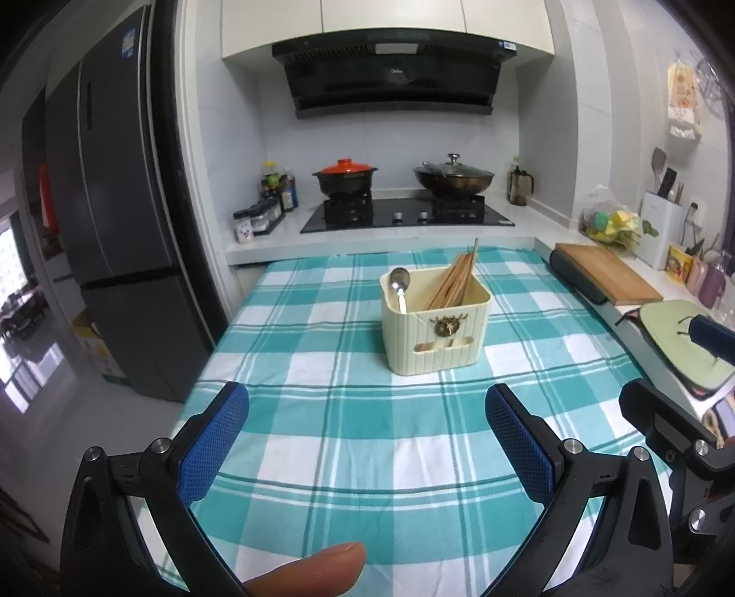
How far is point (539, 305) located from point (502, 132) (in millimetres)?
1015

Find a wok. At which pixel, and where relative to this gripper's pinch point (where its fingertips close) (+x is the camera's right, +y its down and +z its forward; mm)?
(454,177), offset (304, -468, 733)

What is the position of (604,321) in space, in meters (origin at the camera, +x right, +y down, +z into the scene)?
(0.559, 0.040, 0.488)

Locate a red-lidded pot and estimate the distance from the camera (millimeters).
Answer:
[345, 177], 933 millimeters

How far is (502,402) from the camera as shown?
0.299ft

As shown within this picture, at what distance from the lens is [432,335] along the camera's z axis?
0.398m

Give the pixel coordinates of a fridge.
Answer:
(115, 220)

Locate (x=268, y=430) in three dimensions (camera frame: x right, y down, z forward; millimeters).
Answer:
(-140, 182, 366)

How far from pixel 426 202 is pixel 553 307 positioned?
76.2cm

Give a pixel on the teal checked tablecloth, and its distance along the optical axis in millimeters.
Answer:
(348,413), 387 millimeters

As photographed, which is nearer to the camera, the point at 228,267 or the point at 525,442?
the point at 525,442

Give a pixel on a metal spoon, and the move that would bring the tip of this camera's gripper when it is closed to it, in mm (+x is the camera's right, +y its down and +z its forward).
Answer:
(398, 285), offset (57, -67, 347)

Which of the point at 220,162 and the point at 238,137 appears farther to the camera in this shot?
the point at 238,137

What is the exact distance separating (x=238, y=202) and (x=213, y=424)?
1.029m

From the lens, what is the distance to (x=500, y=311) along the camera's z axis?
562 millimetres

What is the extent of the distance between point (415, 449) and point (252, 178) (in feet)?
3.719

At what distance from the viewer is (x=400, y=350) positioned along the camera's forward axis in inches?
16.31

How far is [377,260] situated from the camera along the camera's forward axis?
804mm

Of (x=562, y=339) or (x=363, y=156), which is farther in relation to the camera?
(x=363, y=156)

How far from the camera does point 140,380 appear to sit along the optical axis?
3.879 feet

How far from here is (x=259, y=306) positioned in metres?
0.647

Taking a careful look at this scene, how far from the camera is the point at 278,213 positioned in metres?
1.087

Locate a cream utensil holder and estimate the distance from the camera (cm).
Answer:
(437, 329), 39.2 cm
